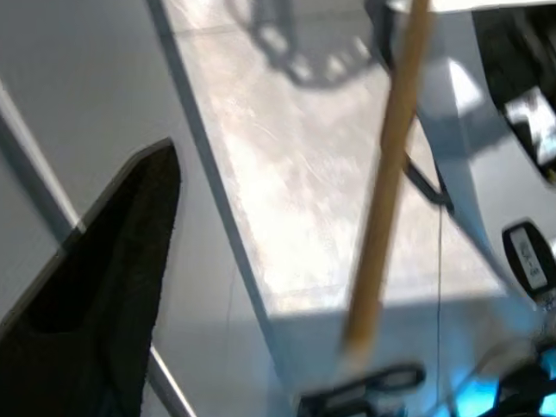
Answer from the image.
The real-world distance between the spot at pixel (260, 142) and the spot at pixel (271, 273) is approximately 32.0 cm.
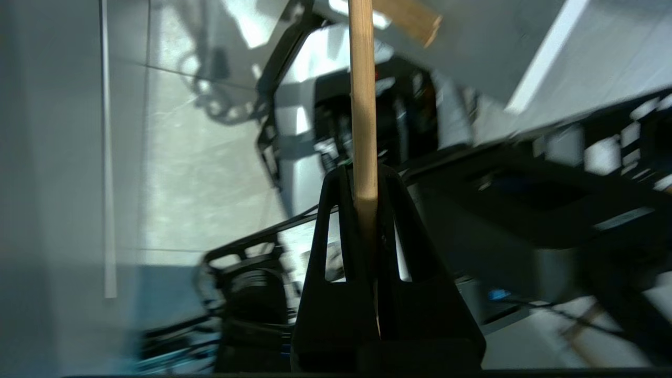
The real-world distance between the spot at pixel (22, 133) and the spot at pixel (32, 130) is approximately 1.8 cm.
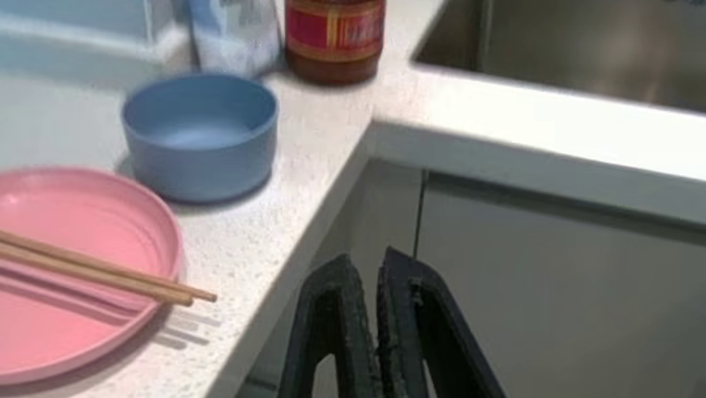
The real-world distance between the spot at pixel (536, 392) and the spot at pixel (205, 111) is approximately 44.5 cm.
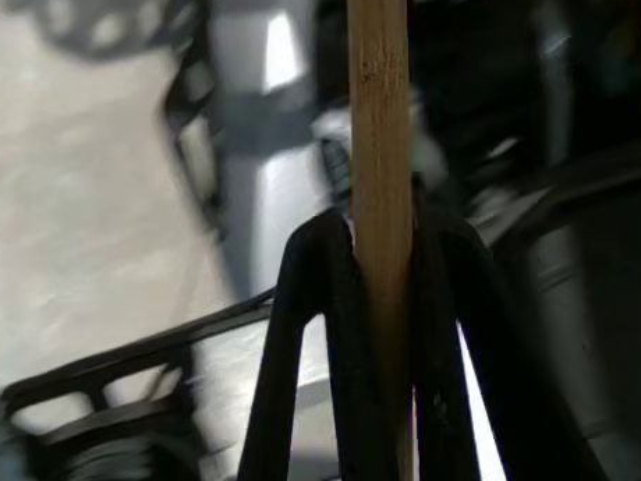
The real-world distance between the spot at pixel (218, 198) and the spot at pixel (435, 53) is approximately 24.1 cm.
